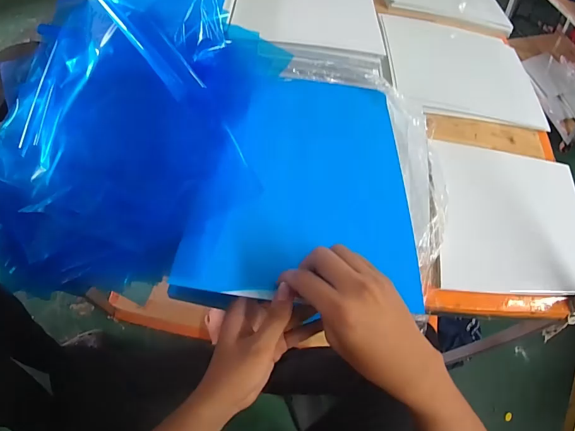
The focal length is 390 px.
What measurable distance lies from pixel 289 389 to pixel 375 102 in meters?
0.679

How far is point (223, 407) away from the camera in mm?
318

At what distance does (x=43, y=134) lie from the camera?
0.371 metres

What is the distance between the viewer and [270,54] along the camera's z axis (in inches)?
19.18

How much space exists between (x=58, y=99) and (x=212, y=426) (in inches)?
15.66

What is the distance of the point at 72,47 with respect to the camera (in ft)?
1.282

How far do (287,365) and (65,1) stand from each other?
84.4 cm

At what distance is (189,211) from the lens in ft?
1.254

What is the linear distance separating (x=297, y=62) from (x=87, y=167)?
0.339 metres

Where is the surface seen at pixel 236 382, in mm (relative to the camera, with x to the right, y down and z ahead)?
(-37, 145, 314)

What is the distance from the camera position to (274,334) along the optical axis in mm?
324

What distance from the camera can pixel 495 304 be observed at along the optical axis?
519mm

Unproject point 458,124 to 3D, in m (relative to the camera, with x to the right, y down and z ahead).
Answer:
(0.316, -0.150, 0.634)

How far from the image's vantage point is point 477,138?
0.641 m

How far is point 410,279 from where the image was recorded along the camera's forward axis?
0.381m

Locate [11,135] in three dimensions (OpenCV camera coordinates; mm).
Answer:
(-333, -97, 377)
